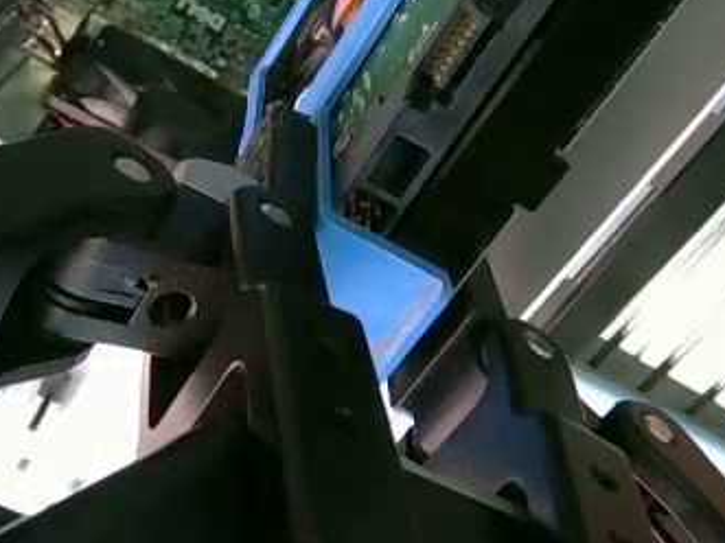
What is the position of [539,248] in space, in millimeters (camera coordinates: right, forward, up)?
(74, 370, 10)

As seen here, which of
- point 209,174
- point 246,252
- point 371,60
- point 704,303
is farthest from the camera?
point 704,303

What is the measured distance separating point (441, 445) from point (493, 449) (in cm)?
1.6

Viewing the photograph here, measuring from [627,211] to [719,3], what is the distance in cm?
10.2

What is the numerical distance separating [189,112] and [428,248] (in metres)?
0.24

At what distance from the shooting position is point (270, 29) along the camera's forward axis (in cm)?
42.8

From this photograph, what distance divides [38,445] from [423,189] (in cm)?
52.1

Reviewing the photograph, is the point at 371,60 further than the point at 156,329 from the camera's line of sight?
Yes

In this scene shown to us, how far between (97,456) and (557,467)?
1.782 ft

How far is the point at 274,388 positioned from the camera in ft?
0.28

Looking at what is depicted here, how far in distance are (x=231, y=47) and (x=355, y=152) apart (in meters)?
0.31

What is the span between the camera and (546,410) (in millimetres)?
115

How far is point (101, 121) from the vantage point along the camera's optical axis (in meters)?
0.31

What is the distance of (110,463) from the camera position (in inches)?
23.45

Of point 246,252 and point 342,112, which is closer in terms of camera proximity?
point 246,252

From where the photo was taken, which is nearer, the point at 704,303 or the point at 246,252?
the point at 246,252

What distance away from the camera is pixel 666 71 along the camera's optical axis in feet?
1.18

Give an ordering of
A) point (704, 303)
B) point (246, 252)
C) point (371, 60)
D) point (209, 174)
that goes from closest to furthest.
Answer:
1. point (246, 252)
2. point (209, 174)
3. point (371, 60)
4. point (704, 303)

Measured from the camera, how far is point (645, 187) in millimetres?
310

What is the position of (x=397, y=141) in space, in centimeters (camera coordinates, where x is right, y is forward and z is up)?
(0.5, 13.7, 2.0)

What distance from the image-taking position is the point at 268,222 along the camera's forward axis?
0.12 m

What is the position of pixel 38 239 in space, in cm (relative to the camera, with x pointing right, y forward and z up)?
(-3.6, 9.4, 0.4)

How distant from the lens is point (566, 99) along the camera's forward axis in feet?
0.44
